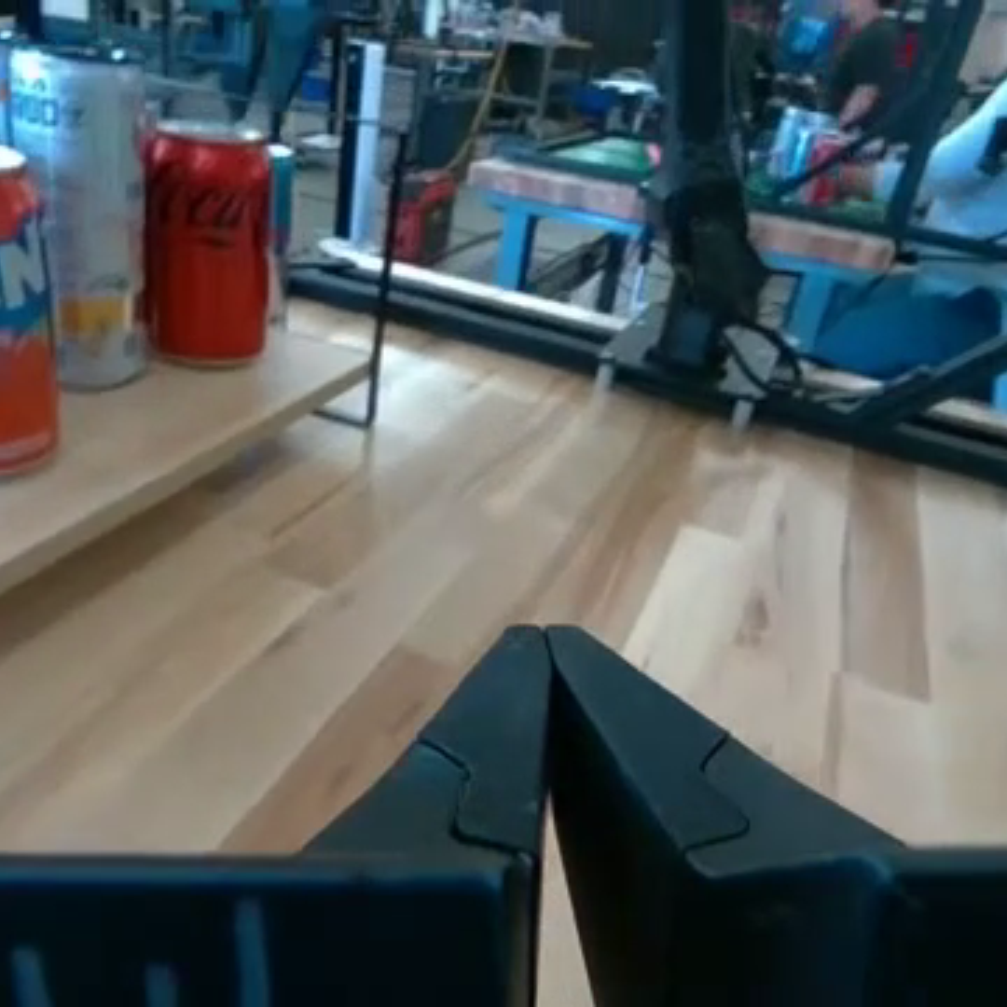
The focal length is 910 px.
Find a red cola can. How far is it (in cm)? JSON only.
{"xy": [208, 236], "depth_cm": 45.5}
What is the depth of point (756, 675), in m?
0.40
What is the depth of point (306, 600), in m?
0.41
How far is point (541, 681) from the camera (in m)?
0.09
